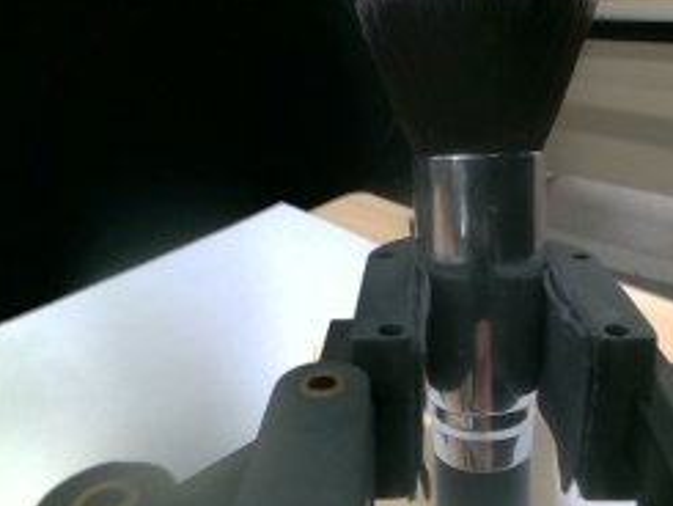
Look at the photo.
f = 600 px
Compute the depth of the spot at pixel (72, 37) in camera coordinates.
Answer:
The camera is 1.181 meters from the spot at pixel (72, 37).
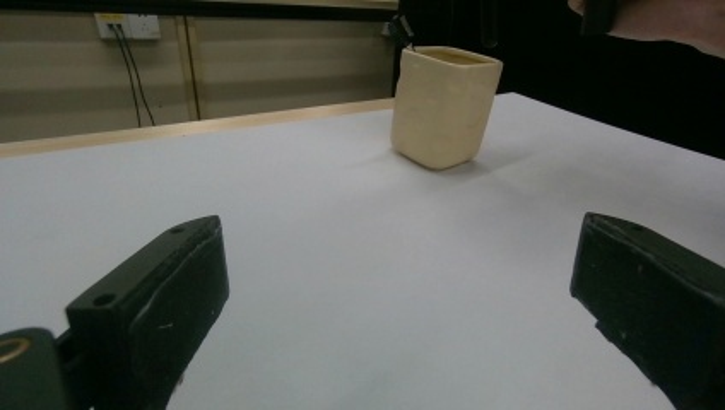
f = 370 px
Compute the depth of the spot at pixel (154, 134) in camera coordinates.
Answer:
The camera is 0.445 meters from the spot at pixel (154, 134).
